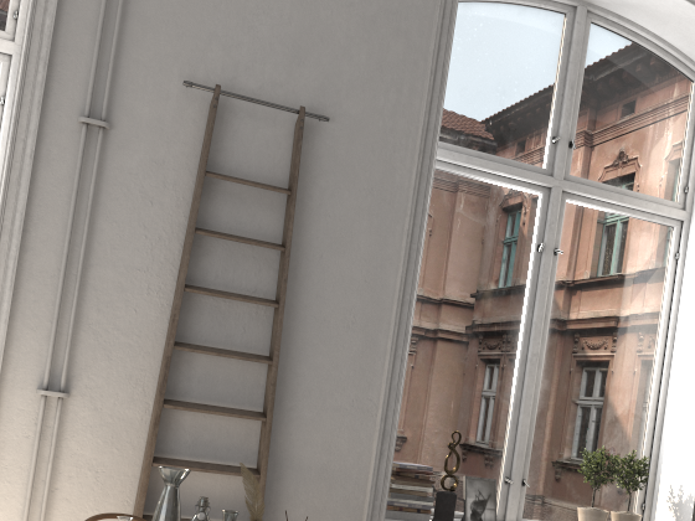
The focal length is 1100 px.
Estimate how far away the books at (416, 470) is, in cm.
567.6
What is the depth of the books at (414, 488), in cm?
568.0
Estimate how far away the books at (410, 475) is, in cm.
567.0
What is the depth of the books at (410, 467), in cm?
568.3
